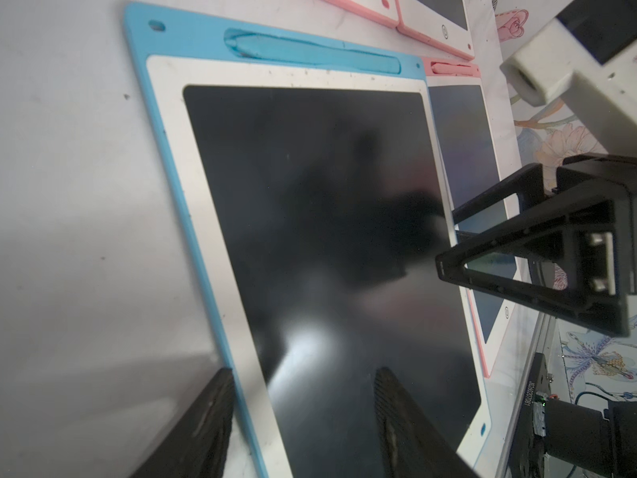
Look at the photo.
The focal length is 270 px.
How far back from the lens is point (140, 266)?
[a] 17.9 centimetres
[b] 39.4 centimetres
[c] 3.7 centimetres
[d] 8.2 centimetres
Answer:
[d] 8.2 centimetres
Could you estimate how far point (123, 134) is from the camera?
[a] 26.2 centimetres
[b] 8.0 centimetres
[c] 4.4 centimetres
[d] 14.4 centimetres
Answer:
[b] 8.0 centimetres
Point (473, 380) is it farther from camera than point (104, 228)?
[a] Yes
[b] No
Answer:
[a] Yes
